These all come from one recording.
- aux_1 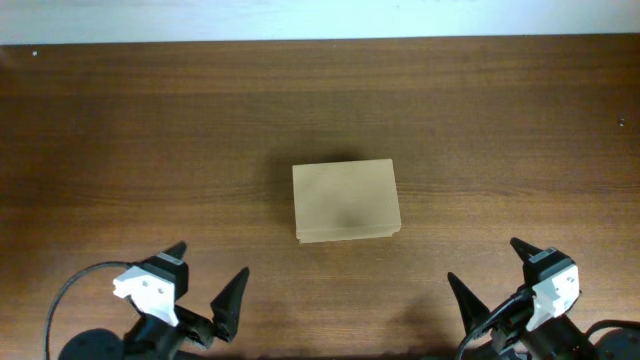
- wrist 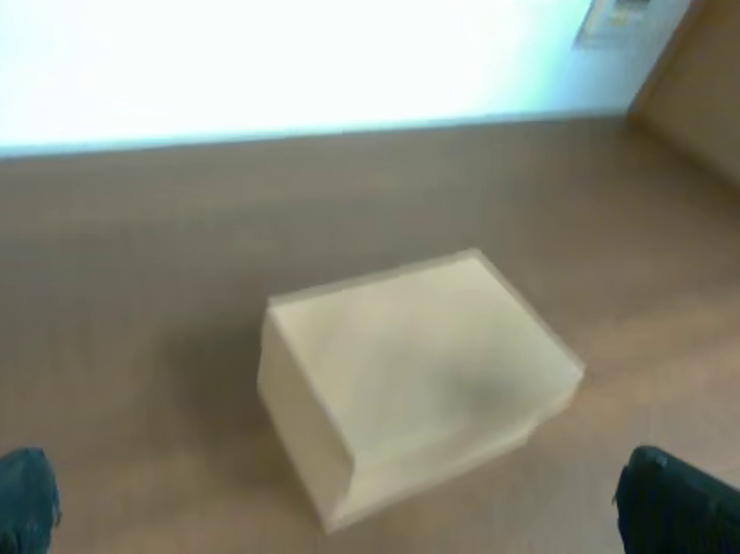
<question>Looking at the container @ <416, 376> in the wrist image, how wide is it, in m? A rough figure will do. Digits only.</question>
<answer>0.22</answer>
